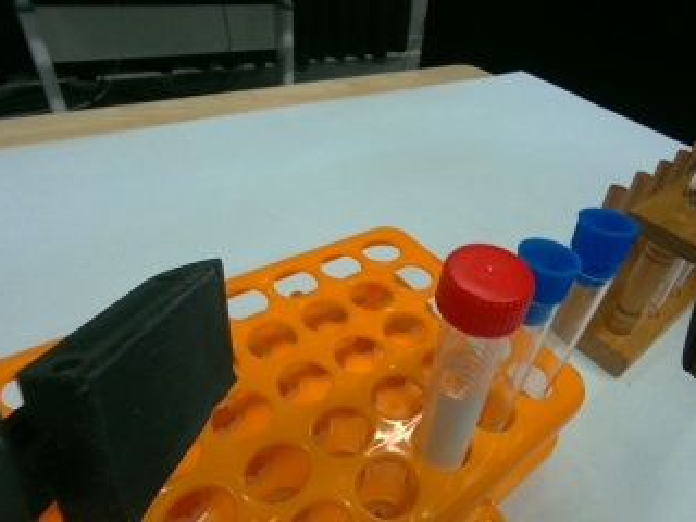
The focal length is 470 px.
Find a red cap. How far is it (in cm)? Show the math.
Pixel: (486, 288)
Endpoints: (440, 276), (526, 305)
Size in pixels = √((526 − 440)² + (305 − 276)²) = 91 px
True size ≈ 1.9 cm
Depth = focal length × true size ÷ size in pixels = 470 × 1.9 ÷ 91 = 9.8 cm
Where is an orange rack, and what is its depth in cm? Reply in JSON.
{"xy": [303, 455], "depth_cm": 14.1}
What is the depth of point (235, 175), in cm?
34.0
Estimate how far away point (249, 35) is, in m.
1.643
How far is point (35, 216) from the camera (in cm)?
27.5
